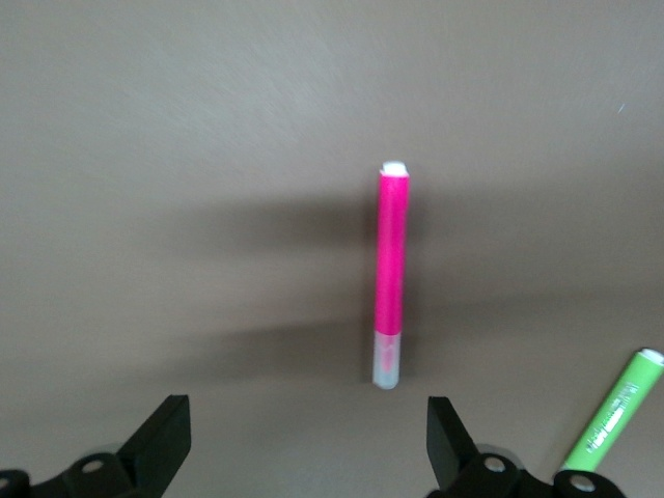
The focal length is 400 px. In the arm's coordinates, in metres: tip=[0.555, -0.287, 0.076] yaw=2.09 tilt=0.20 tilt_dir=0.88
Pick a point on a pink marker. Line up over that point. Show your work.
Pink marker: at (392, 191)
Spot straight below the gripper: (308, 324)
Offset right in the image: about 0.047 m
Offset up in the image: about 0.078 m
Image right, in the arm's axes = (cos(yaw), sin(yaw)) = (cos(2.09), sin(2.09)) = (-0.496, 0.868)
Image up, in the arm's axes = (-sin(yaw), cos(yaw)) = (-0.868, -0.496)
Move = offset right * image right + offset up * image up = 0.047 * (-0.496, 0.868) + 0.078 * (-0.868, -0.496) = (-0.091, 0.002) m
New position = tip + move = (0.555, -0.287) + (-0.091, 0.002) = (0.464, -0.285) m
Distance to move = sqrt((-0.091)^2 + 0.002^2) = 0.091 m
Lined up already (within 0.02 m)? 0.091 >= 0.02, so no
